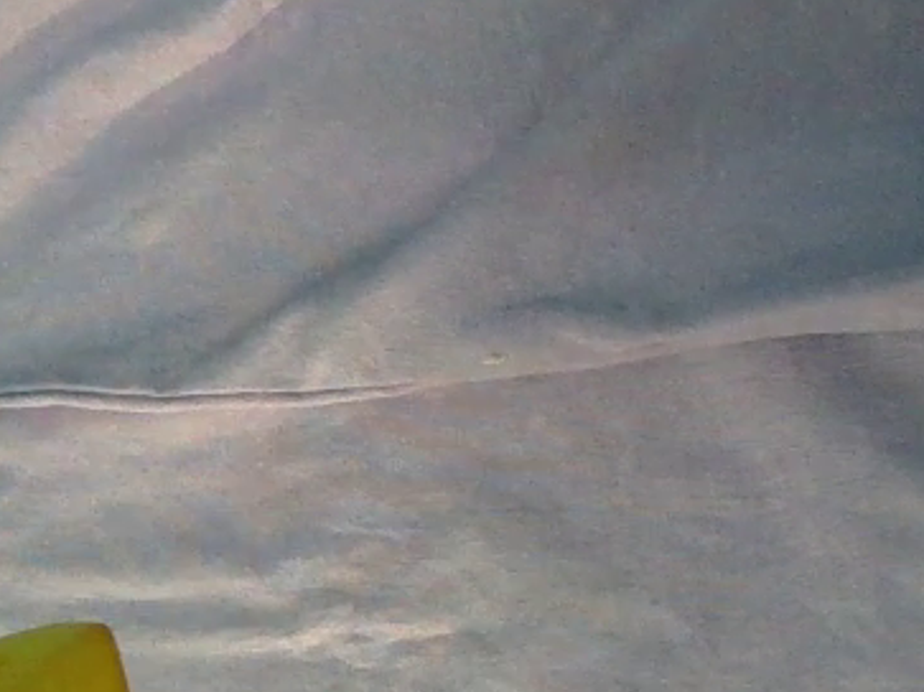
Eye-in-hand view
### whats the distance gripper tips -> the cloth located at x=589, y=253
about 110 mm

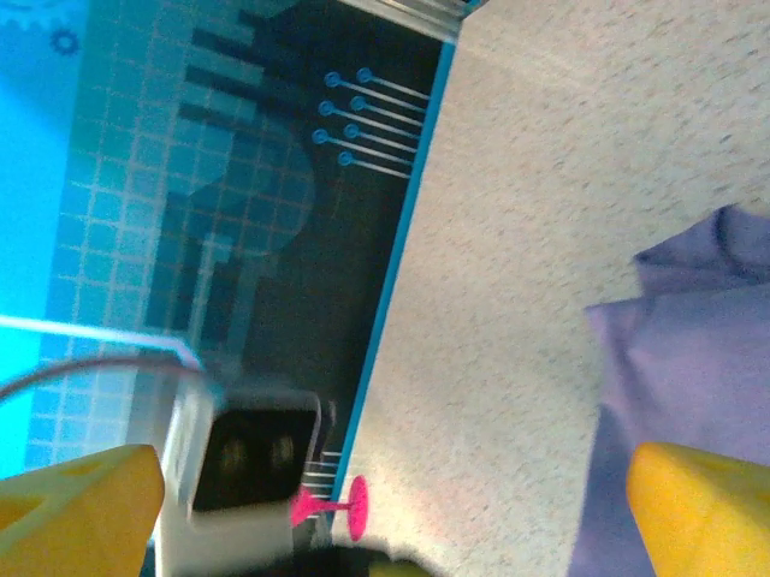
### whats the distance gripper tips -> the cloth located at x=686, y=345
about 159 mm

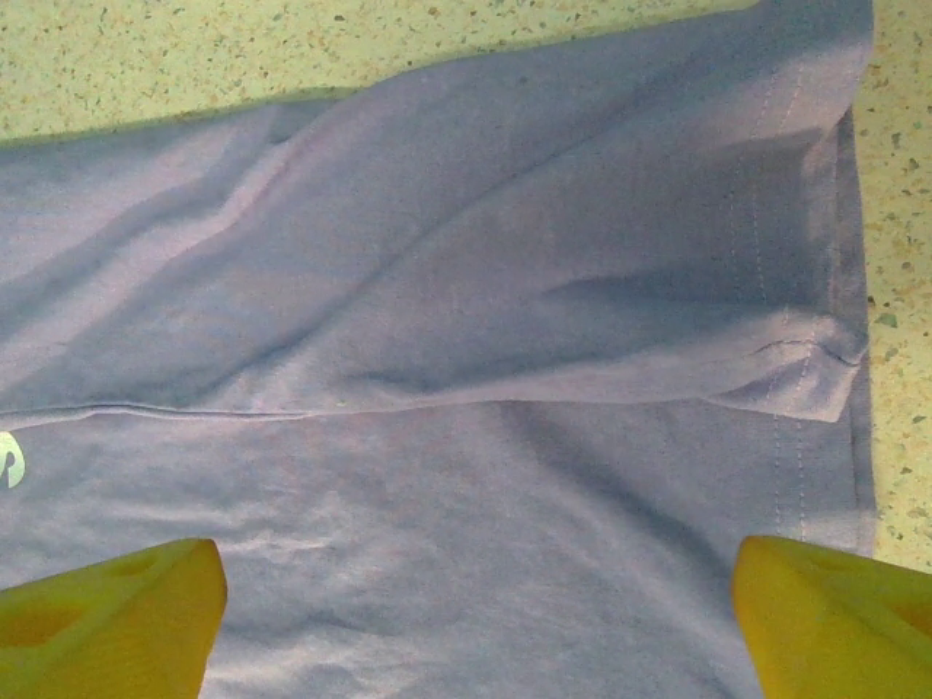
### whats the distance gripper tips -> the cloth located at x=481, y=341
about 116 mm

